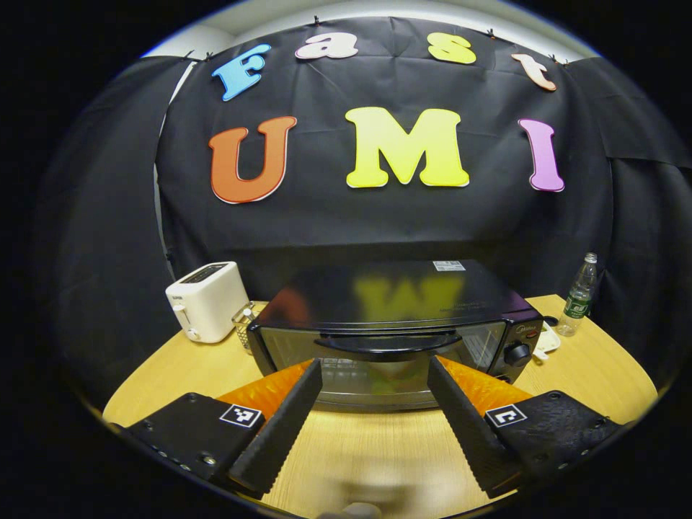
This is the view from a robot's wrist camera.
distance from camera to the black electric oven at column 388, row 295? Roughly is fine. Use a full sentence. The black electric oven at column 388, row 295 sits 26 cm from the camera.
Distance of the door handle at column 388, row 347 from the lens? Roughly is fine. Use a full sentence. Seen from the camera, the door handle at column 388, row 347 lies at a depth of 18 cm.
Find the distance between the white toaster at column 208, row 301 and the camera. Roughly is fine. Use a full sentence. Looking through the camera, the white toaster at column 208, row 301 is about 43 cm away.
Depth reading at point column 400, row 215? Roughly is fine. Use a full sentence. The estimated depth of point column 400, row 215 from the camera is 57 cm.
